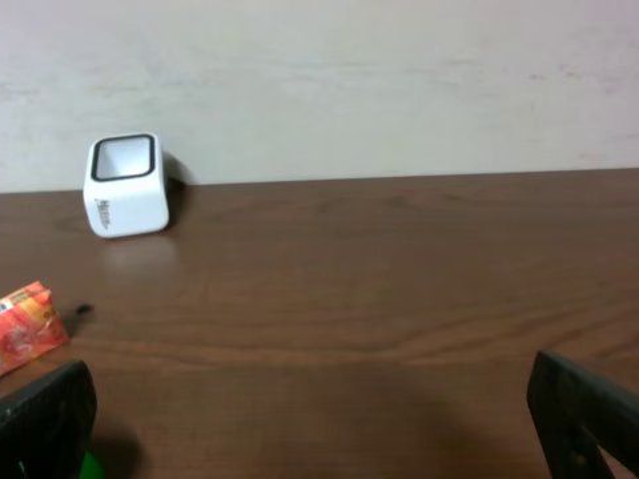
Query: Say how far the spot at pixel (405, 383) is from the spot at pixel (225, 343). Use centimetres.
Result: 13.9 centimetres
Query: which is deeper the spot at pixel (490, 236) or the spot at pixel (619, 371)
Result: the spot at pixel (490, 236)
Query: What is the distance between the camera and the spot at pixel (514, 193), in centimetres?
Result: 54.0 centimetres
Query: What's the depth of the spot at pixel (386, 393) in this frame, in centimetres?
Result: 29.1 centimetres
